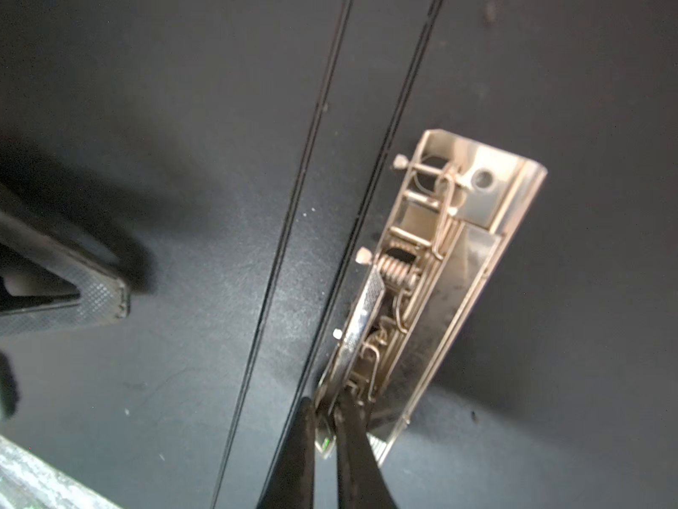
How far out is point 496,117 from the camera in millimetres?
68

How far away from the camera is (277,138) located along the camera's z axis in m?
0.078

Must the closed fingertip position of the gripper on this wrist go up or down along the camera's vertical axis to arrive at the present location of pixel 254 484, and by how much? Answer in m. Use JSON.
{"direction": "down", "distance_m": 0.042}

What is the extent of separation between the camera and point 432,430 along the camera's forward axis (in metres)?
0.095

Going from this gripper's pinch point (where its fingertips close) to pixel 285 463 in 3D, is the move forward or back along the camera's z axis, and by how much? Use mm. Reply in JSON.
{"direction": "back", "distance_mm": 28}

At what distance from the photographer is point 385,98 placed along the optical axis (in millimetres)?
71

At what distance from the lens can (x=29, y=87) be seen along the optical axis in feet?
0.289

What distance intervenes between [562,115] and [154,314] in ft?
0.444

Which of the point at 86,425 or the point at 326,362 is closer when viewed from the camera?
the point at 326,362

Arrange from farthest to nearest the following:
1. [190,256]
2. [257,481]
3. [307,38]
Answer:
[257,481]
[190,256]
[307,38]

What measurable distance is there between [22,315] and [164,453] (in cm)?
7.8

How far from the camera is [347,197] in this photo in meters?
0.079

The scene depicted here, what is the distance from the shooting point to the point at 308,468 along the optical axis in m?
0.067

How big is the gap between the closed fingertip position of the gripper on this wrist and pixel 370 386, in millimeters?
20

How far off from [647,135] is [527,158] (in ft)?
0.073

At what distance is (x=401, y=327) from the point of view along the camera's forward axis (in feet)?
0.266

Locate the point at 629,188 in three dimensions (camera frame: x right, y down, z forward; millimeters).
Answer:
(65, -14, 67)

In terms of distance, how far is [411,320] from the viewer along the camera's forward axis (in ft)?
0.262

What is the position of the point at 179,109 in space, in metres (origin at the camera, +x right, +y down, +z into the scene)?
(-0.047, -0.040, 0.081)

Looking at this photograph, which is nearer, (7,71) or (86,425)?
(7,71)

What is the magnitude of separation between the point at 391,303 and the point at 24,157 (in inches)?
5.41

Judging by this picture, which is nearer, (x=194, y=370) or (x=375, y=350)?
(x=375, y=350)

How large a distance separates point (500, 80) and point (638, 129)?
0.030 meters

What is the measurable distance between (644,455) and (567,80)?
0.096m

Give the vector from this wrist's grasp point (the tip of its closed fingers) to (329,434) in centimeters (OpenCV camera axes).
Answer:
(0.3, 0.5, -0.3)

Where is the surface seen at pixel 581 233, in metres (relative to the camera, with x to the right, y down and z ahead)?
(0.058, -0.005, 0.071)

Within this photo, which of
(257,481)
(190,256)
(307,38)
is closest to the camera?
(307,38)
